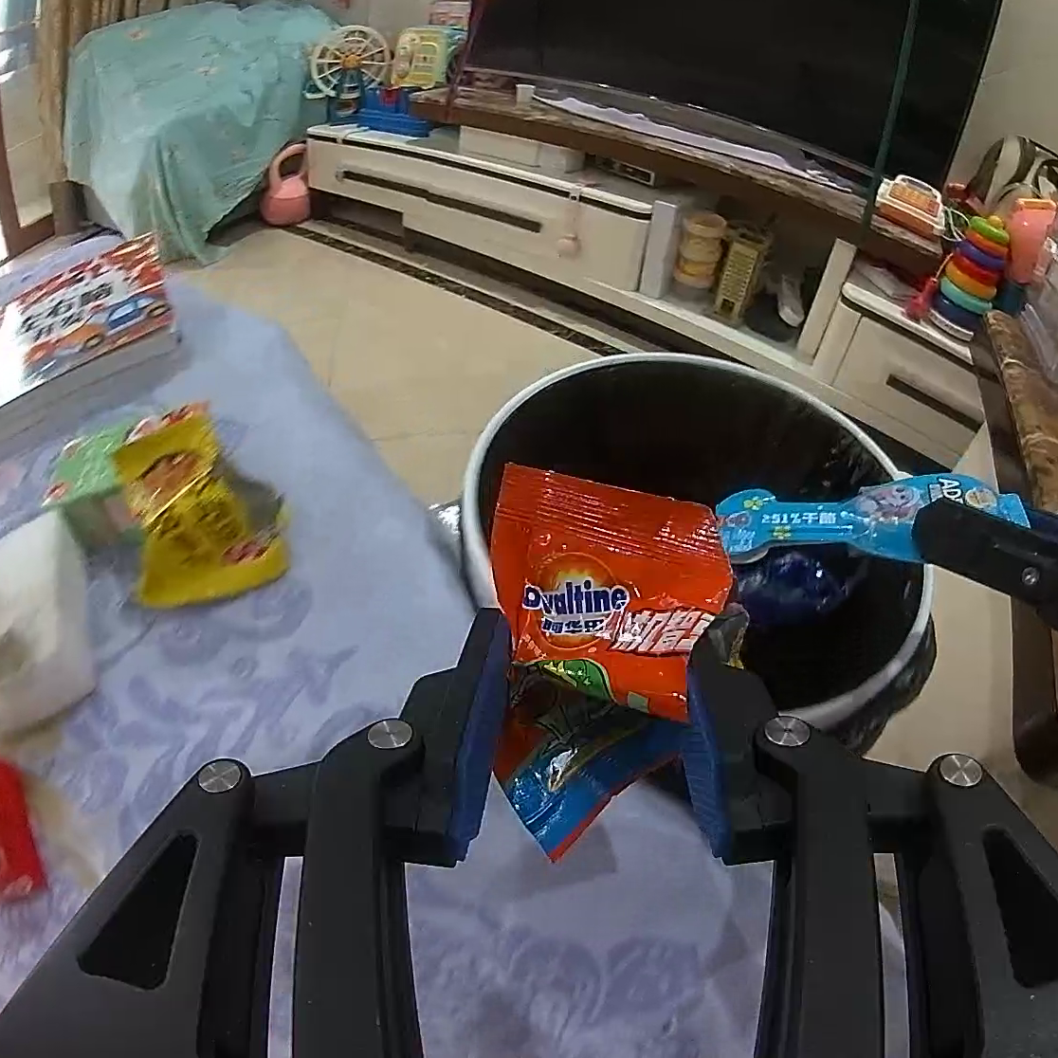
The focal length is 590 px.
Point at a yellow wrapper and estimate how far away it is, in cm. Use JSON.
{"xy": [202, 542], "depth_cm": 16.0}
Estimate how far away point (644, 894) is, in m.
0.135
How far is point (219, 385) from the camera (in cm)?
25.7
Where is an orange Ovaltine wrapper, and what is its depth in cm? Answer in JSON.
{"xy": [613, 580], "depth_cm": 11.8}
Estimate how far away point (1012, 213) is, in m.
0.791
